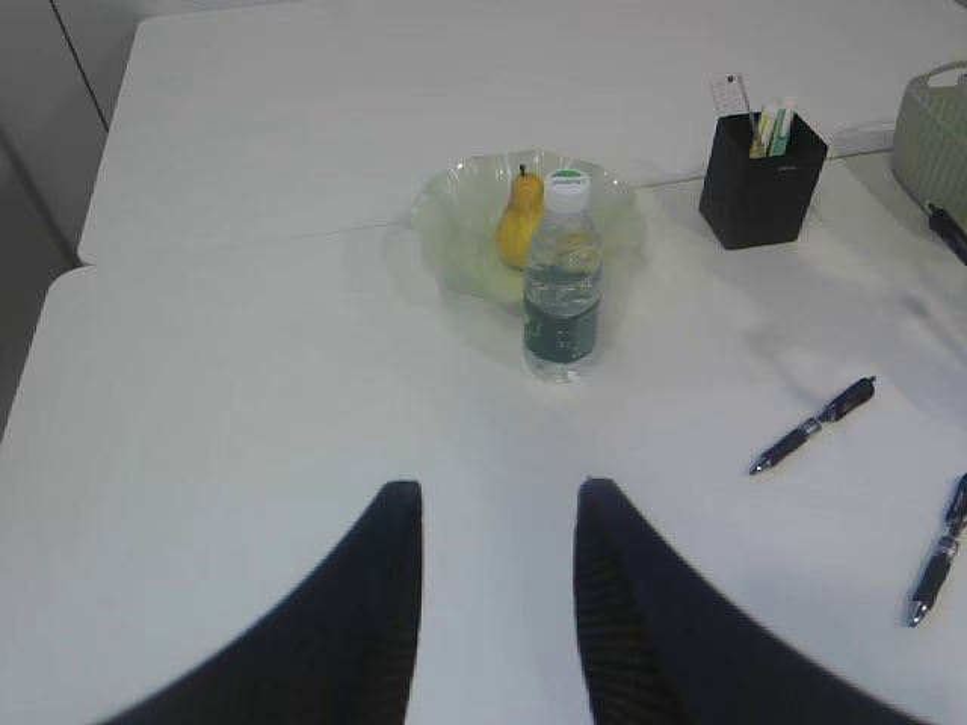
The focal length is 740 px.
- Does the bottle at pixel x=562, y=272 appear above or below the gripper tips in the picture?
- Above.
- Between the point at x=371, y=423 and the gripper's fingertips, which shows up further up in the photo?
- The point at x=371, y=423.
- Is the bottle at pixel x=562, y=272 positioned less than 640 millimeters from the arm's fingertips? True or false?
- True.
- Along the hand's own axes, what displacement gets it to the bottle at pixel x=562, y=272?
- 51 millimeters right, then 75 millimeters down, then 412 millimeters forward.
